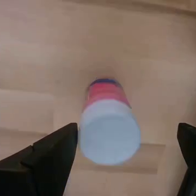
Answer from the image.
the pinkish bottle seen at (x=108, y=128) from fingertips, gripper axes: left 1.4 centimetres, up 0.4 centimetres, back 0.5 centimetres
